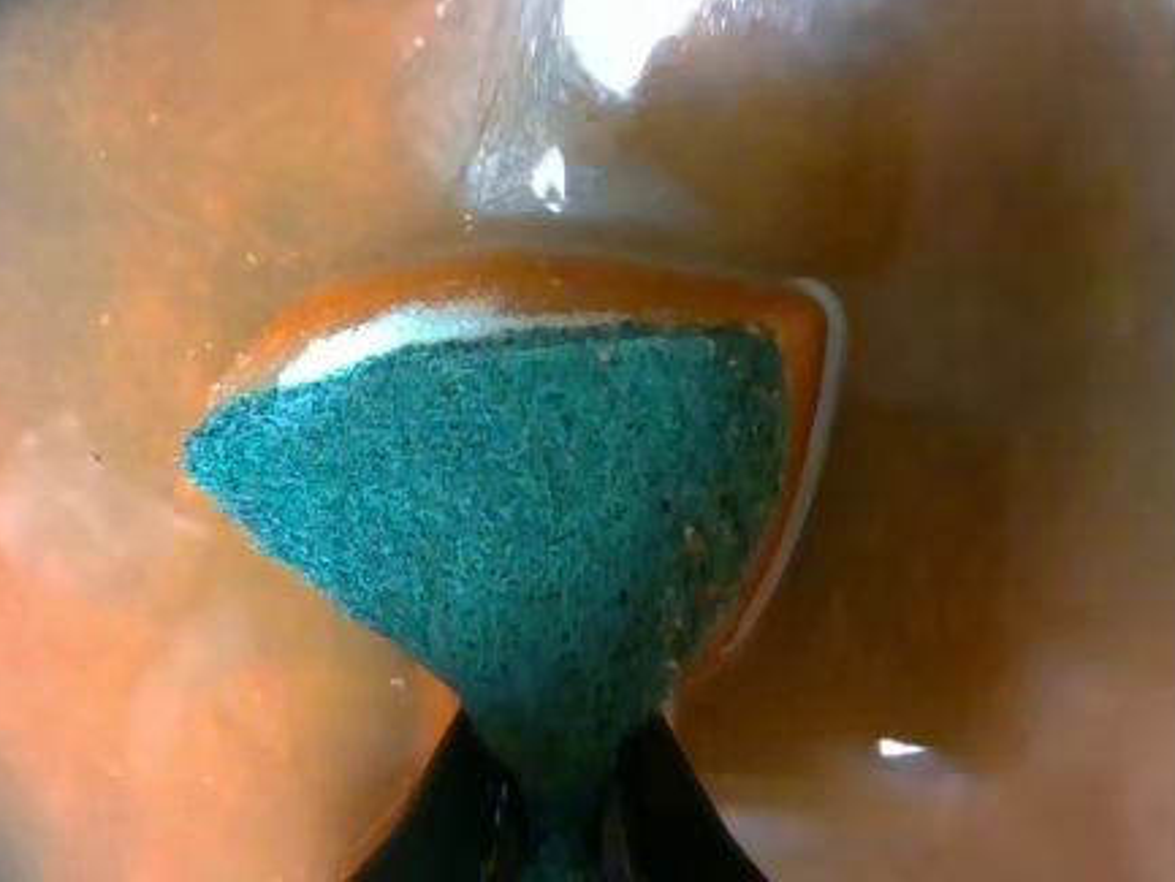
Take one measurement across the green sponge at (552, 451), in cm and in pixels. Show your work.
Real size ≈ 3.5 cm
Opposite edges: (379, 631), (673, 327)
Size in pixels = √((673 - 379)² + (631 - 327)²) = 423 px
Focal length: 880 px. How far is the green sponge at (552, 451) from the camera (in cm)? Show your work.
Depth = focal length × real size / size in pixels = 880 × 3.5 / 423 = 7.3 cm
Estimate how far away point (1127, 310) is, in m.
0.079
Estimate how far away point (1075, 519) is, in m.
0.084
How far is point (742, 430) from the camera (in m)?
0.070
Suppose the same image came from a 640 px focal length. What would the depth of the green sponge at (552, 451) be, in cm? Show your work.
Depth = focal length × real size / size in pixels = 640 × 3.5 / 423 = 5.3 cm
